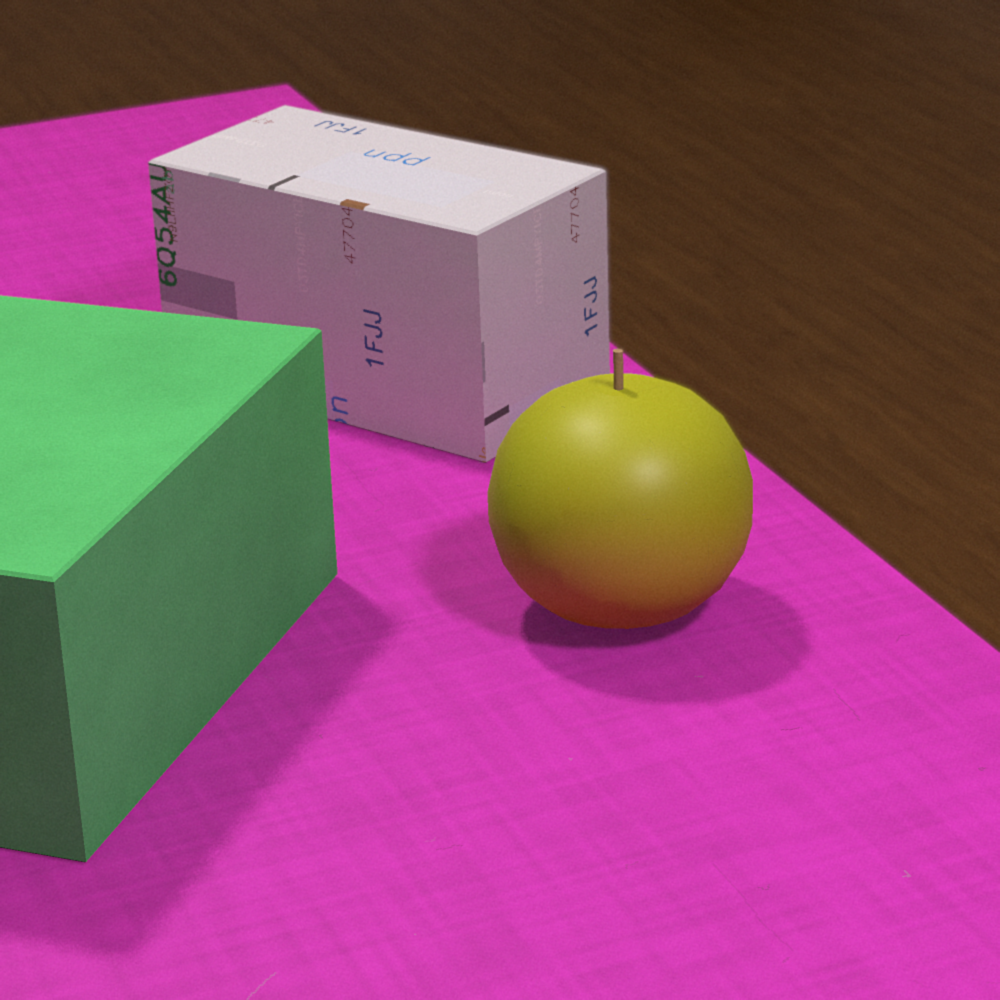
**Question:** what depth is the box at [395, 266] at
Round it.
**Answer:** 0.80 metres

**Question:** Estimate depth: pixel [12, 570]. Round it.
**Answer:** 0.59 metres

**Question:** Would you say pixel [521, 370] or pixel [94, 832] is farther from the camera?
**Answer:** pixel [521, 370]

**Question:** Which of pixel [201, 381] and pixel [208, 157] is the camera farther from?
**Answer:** pixel [208, 157]

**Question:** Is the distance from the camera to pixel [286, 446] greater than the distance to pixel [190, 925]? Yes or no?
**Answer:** yes

